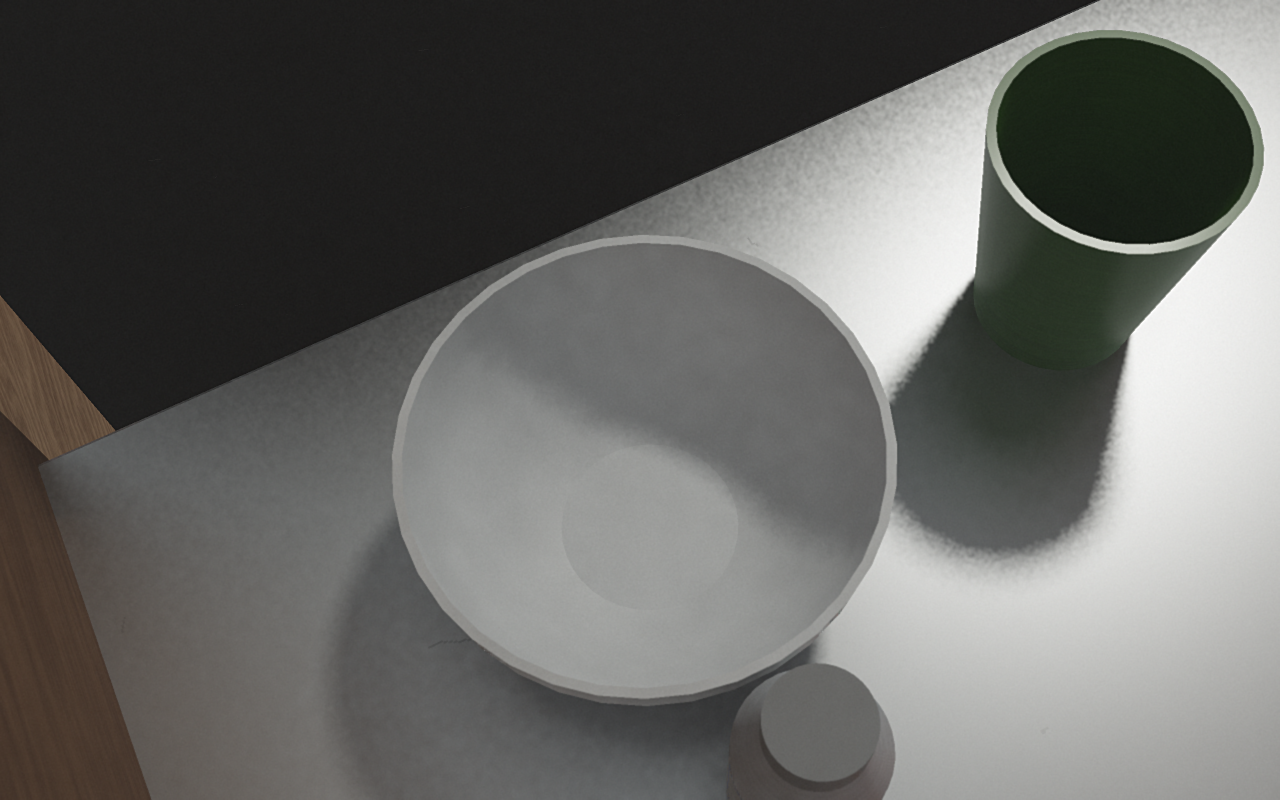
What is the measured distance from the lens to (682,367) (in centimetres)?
50.6

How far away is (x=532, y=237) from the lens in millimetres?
858

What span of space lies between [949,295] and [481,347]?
175mm

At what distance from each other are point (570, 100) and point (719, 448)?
32.0 cm

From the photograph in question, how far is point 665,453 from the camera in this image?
507 mm

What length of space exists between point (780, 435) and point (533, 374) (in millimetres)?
86

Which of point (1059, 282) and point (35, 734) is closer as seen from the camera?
point (35, 734)

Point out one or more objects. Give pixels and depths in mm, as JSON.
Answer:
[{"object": "bowl", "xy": [644, 469], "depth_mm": 505}, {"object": "bottle", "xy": [810, 739], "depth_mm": 367}]

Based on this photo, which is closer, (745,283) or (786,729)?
(786,729)

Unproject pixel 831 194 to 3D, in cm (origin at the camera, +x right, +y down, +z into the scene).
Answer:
(7.3, -7.8, 55.6)

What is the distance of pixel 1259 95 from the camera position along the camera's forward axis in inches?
22.40

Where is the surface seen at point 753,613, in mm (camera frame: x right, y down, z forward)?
(36, 69, 472)

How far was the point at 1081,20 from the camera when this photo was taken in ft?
1.930

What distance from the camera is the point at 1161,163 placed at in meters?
0.490

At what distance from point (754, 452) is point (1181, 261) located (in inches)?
5.90

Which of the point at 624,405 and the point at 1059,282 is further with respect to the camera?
the point at 624,405

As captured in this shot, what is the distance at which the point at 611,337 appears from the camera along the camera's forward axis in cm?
50.2

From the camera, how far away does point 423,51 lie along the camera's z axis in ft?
2.247
